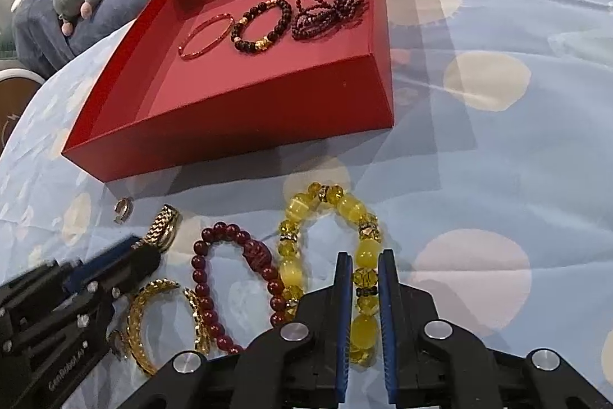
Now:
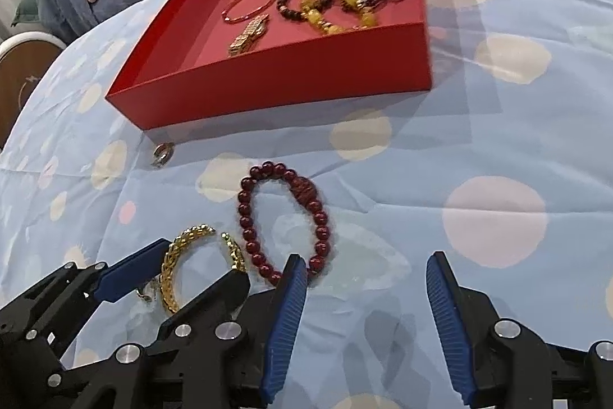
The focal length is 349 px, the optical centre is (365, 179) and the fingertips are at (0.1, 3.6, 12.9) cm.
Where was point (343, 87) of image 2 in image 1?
[298, 129]
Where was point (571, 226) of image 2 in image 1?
[560, 281]
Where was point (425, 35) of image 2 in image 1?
[378, 65]
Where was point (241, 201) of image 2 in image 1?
[195, 267]
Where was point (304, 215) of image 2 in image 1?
[260, 282]
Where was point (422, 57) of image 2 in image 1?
[380, 89]
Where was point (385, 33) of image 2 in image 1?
[335, 68]
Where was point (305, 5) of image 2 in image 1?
[258, 35]
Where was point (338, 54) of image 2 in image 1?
[289, 93]
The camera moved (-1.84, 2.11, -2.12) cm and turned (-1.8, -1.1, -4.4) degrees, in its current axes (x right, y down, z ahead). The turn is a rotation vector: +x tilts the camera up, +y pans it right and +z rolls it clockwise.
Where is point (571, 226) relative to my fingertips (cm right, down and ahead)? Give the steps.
Same point in image 1: (560, 281)
Lens distortion: too large to triangulate
Estimated depth ≈ 13.9 cm
Right of the camera ≈ 9.4 cm
Down from the camera ≈ 2.2 cm
Offset = (right, down, depth) - fingertips = (9.4, 2.2, 13.9) - (0.1, 3.6, 12.9) = (9.3, -1.4, 1.0) cm
If I closed now, would that point be between the fingertips? no
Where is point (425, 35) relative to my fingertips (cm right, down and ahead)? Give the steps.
Same point in image 1: (378, 65)
Lens distortion: too large to triangulate
Estimated depth ≈ 16.0 cm
Right of the camera ≈ 2.9 cm
Down from the camera ≈ -7.1 cm
Offset = (right, down, depth) - fingertips = (2.9, -7.1, 16.0) - (0.1, 3.6, 12.9) = (2.8, -10.7, 3.1) cm
If I closed now, would that point be between the fingertips? no
